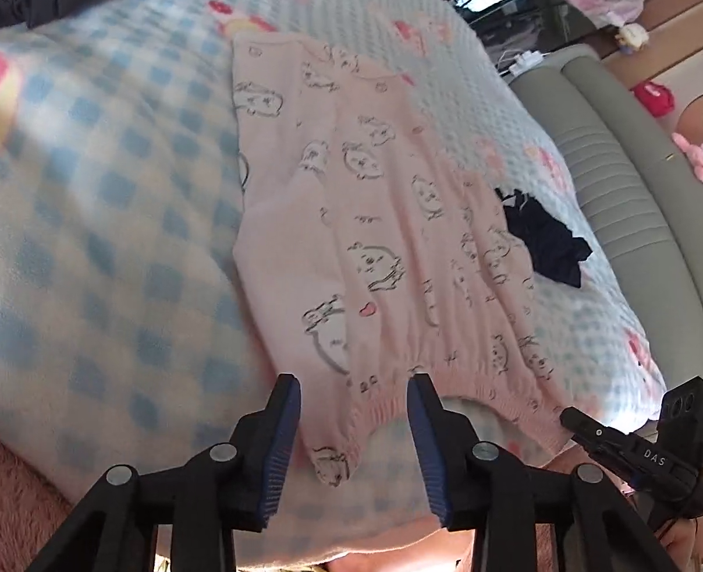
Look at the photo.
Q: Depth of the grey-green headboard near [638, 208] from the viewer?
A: 81.8 centimetres
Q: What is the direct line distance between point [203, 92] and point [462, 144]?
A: 48.2 centimetres
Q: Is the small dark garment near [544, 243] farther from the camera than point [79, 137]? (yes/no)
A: Yes
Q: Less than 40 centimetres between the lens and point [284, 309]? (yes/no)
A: Yes
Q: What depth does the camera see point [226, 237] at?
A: 17.2 centimetres
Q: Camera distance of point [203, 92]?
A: 19.5 centimetres
